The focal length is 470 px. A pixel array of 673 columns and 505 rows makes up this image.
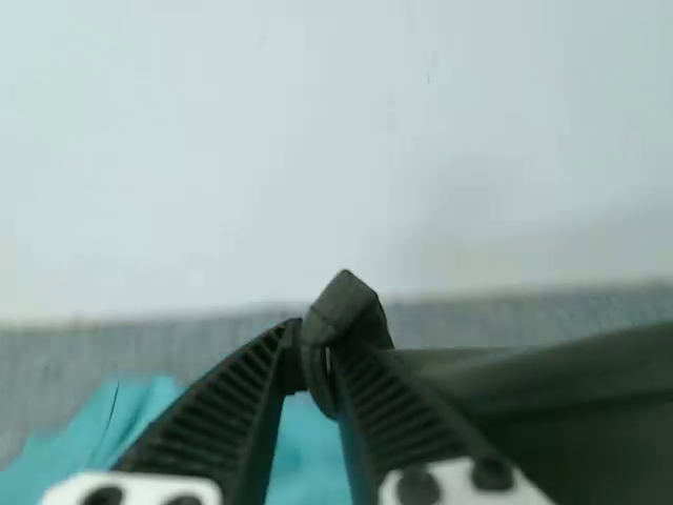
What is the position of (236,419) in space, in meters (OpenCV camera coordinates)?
(-0.019, 0.032, 0.093)

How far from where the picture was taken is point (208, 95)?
31.5 cm

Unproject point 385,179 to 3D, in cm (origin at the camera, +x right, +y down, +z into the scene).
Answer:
(3.7, -5.5, 35.0)

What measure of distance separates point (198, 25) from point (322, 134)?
0.101 meters

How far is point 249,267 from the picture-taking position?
1.320 ft

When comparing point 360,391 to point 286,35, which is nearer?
point 360,391

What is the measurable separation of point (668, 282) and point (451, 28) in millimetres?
283

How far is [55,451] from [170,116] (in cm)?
23.6

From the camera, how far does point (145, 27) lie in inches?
11.42

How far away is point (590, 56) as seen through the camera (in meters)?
0.296

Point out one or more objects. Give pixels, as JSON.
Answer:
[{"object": "cloth", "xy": [344, 305]}]

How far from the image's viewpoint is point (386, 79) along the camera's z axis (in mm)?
308

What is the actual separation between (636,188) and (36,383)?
1.598 ft

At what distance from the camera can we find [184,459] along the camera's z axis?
8.3cm

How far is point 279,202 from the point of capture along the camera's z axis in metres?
0.364

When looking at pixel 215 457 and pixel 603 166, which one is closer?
pixel 215 457

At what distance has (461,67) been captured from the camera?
30.3 centimetres

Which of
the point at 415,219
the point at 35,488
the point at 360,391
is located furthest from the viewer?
the point at 415,219
